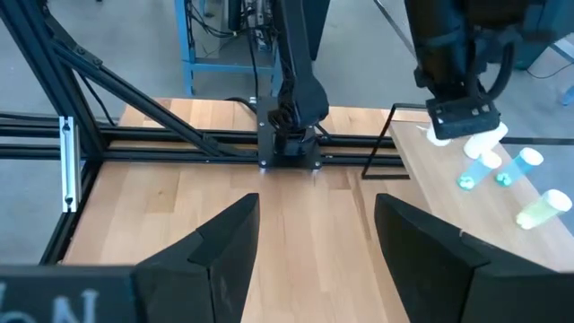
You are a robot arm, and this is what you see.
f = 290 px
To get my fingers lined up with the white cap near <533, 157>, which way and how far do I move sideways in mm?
right 335

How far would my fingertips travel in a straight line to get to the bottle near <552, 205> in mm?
398

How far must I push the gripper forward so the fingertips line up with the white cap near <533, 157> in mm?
276

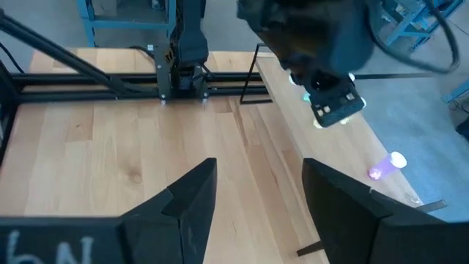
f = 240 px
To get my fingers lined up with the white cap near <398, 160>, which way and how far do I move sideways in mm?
right 259

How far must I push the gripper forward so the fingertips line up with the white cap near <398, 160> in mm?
243

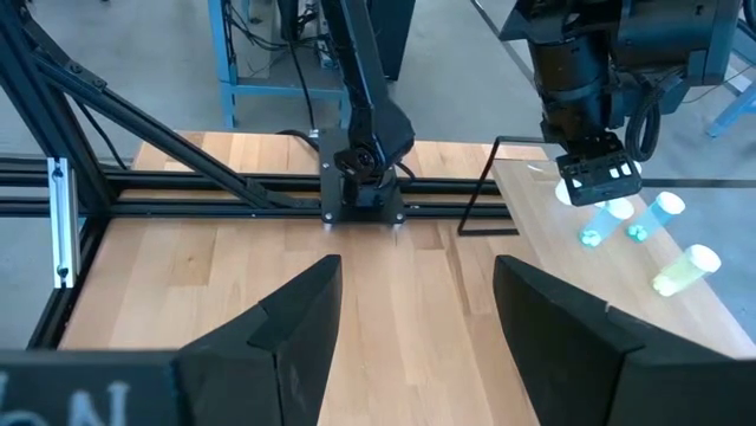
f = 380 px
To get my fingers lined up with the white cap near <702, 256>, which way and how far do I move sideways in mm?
right 304

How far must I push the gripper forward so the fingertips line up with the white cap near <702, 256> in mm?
226

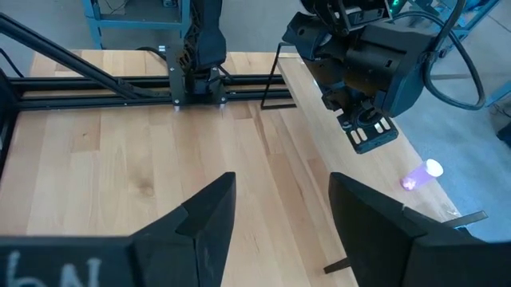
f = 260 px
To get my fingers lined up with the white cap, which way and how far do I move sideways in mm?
right 259

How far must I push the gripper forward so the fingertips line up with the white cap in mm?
246

